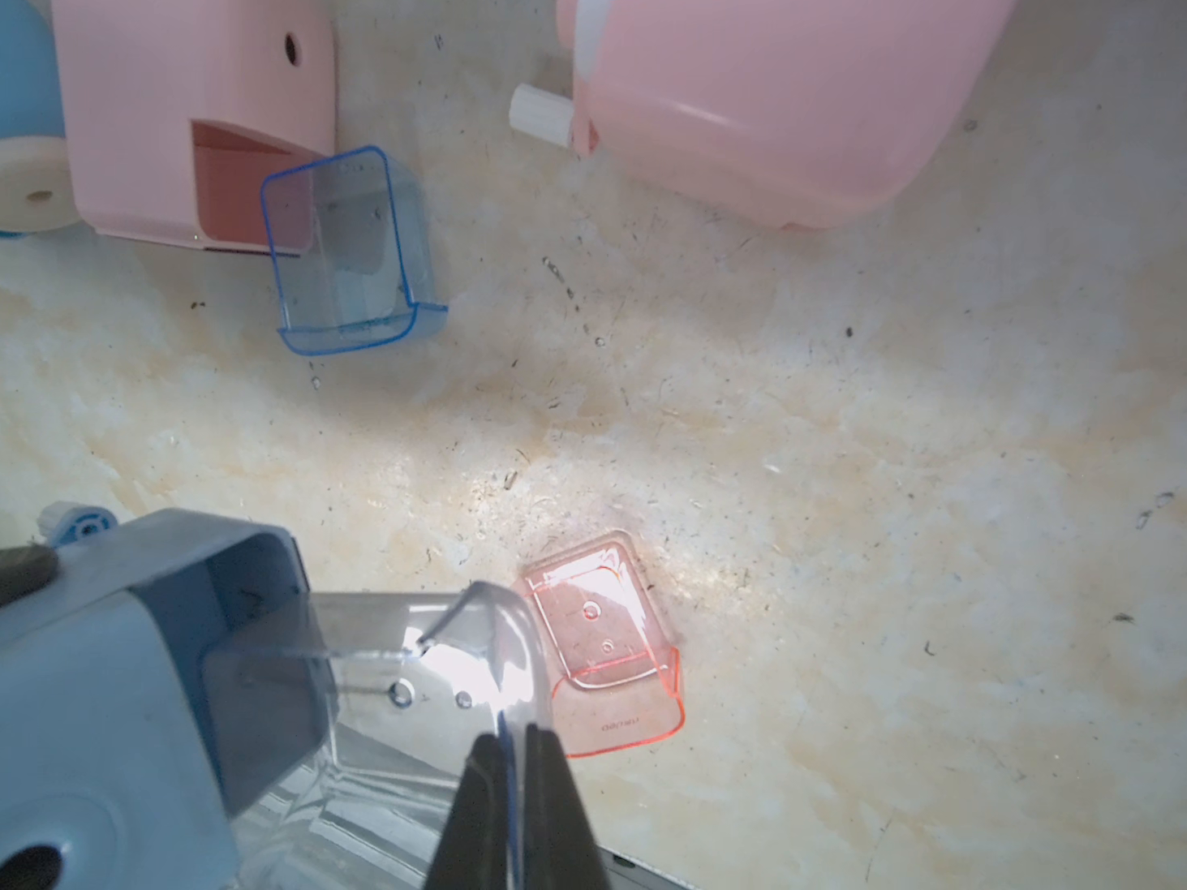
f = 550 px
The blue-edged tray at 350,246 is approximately 0.06 meters in width.
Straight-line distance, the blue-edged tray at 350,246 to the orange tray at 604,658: 0.18 meters.
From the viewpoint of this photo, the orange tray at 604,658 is 0.22 meters away.
